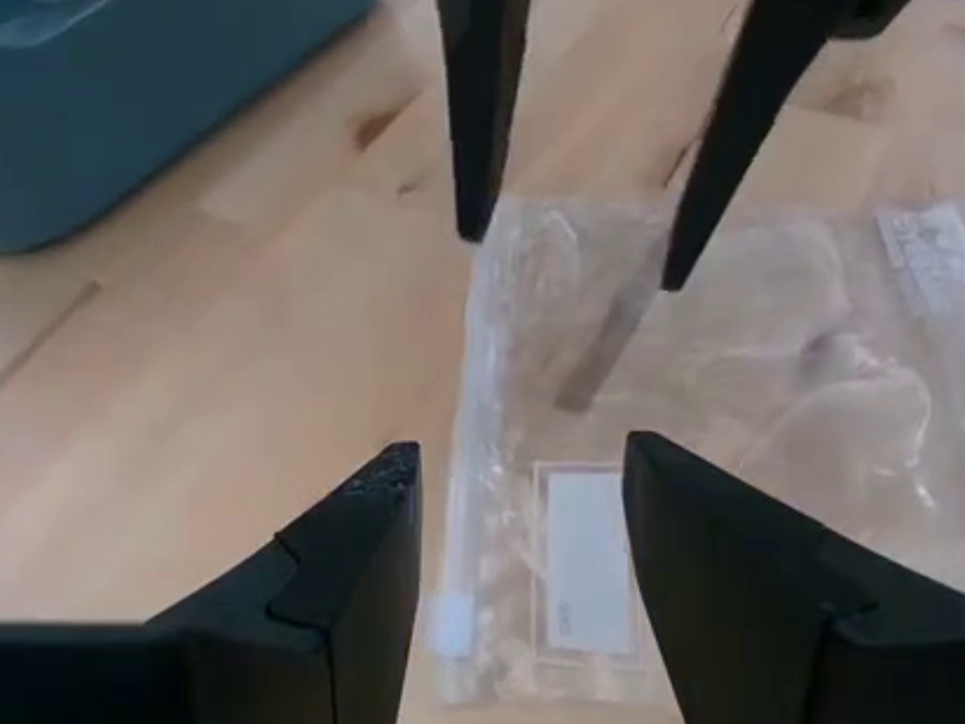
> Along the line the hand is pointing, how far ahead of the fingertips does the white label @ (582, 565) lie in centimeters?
around 7.1 cm
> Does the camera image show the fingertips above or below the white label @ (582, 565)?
above
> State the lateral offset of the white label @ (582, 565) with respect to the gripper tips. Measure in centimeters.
right: 2.5 cm
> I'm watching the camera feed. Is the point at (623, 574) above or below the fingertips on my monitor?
below
